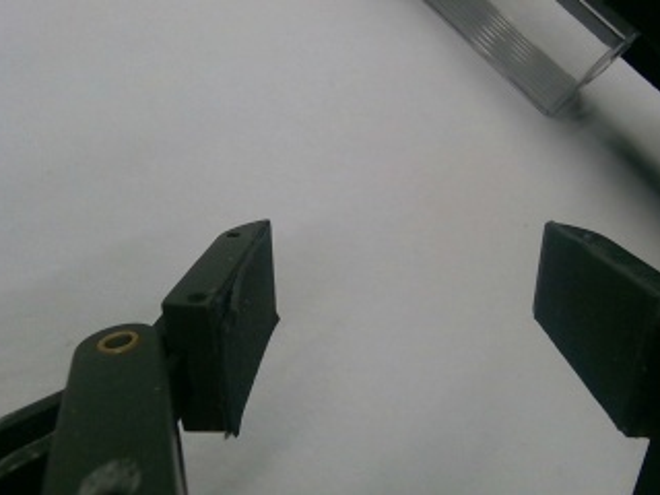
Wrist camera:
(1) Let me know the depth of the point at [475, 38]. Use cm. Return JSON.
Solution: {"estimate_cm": 35.8}
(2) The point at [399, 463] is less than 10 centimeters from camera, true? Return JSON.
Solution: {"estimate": false}
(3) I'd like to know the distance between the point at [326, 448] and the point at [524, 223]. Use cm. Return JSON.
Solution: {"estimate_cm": 17.9}
